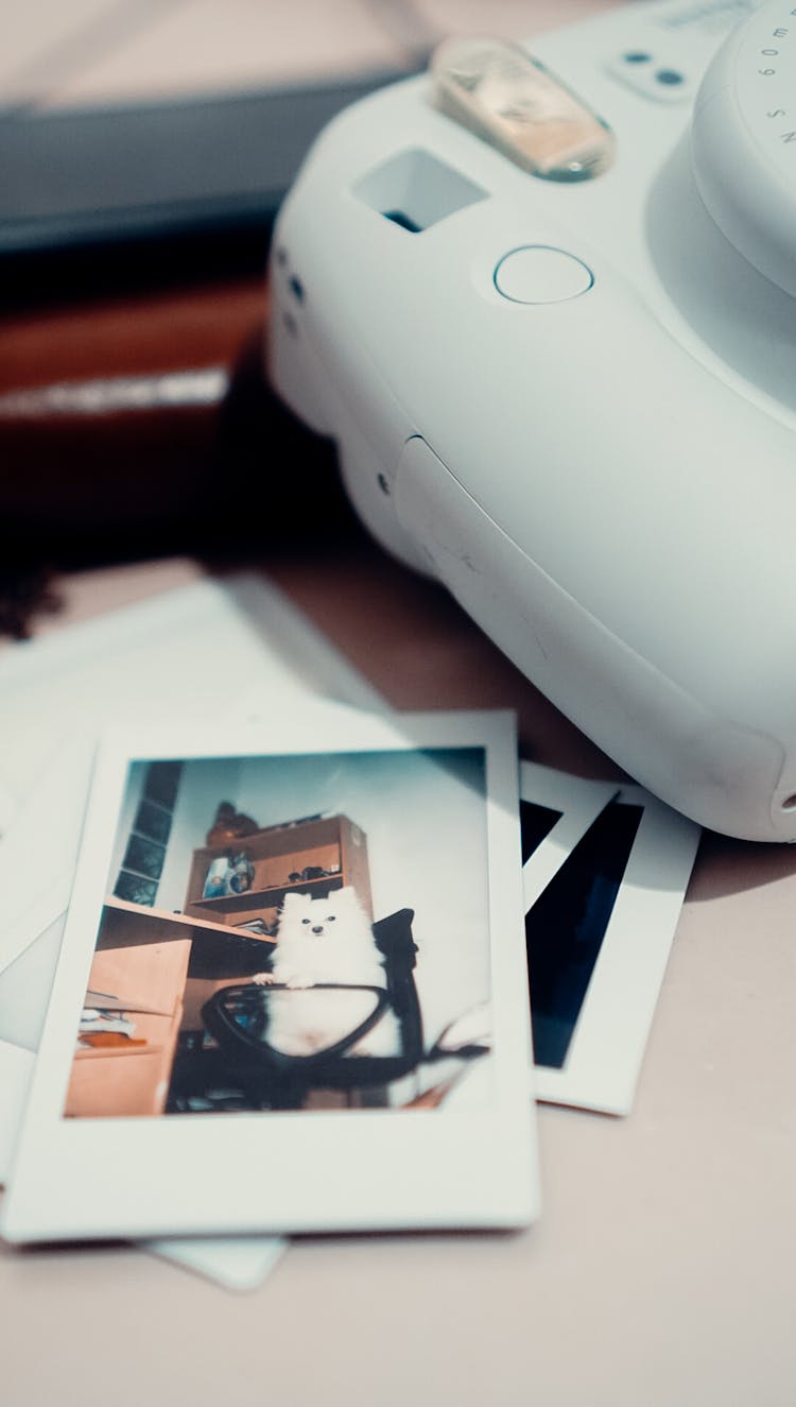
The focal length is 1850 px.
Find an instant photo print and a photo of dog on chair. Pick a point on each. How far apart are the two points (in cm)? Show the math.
Instant photo print: pixel (597, 929), depth ≈ 22.0 cm
Photo of dog on chair: pixel (293, 938), depth ≈ 22.0 cm
Gap across the image ≈ 3.6 cm
Depth gap = 22.0 − 22.0 = 0.0 cm
Total distance = √(gap across the image² + depth gap²) = √(3.6² + 0.0²) = 3.6 cm
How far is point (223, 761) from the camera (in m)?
0.242
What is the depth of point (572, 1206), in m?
0.201
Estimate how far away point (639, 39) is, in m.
0.250
